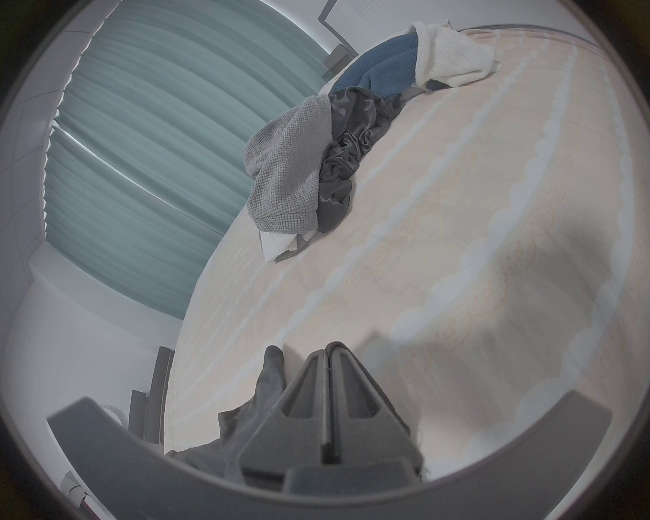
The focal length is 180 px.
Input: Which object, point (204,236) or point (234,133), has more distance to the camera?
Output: Point (204,236).
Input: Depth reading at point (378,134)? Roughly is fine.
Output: Roughly 22 cm.
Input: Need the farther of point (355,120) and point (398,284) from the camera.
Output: Point (355,120).
